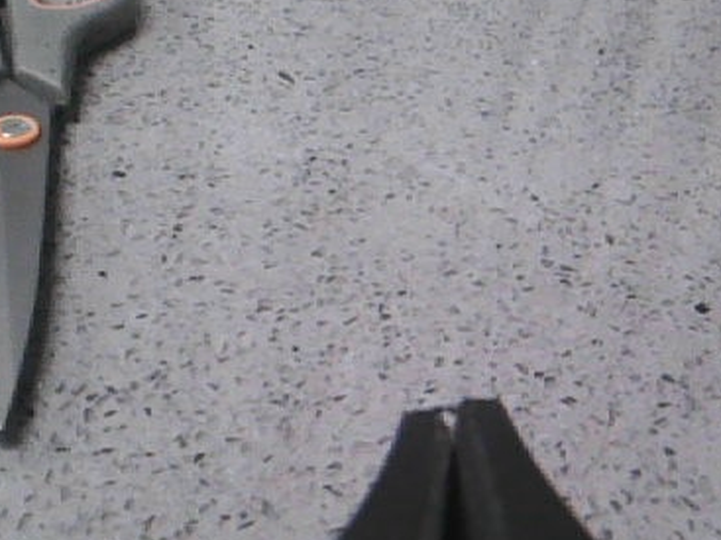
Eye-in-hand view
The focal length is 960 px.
Distance the end effector must still advance to draw level with the scissors at x=14, y=95? Reply in plain English. Measured along the approach axis, the fingertips are short of the scissors at x=14, y=95 by 5 inches.
Looking at the image, how far left or right of the fingertips is the scissors at x=14, y=95? Reply in plain English. The side offset from the fingertips to the scissors at x=14, y=95 works out to 4 inches to the left.
